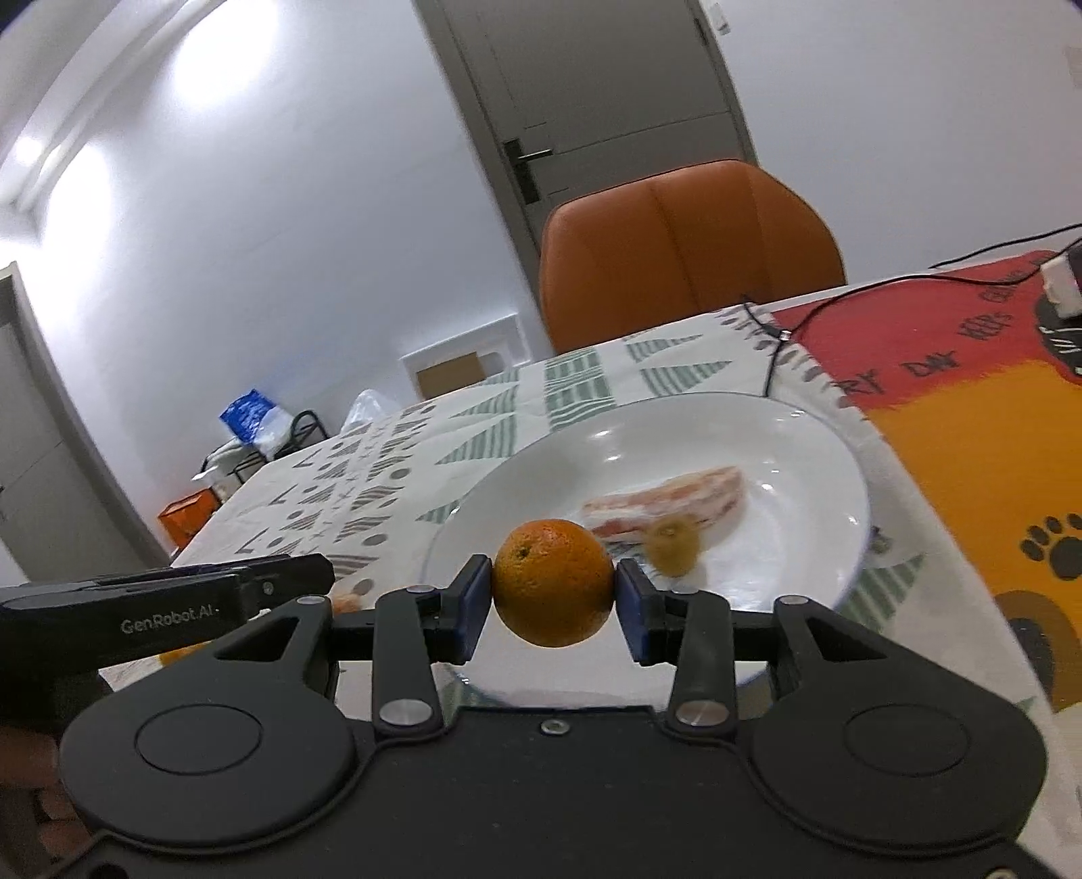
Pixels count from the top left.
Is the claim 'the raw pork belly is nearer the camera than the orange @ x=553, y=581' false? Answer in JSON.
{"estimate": "yes"}

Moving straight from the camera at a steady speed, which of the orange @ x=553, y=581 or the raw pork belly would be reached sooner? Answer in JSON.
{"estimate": "the orange"}

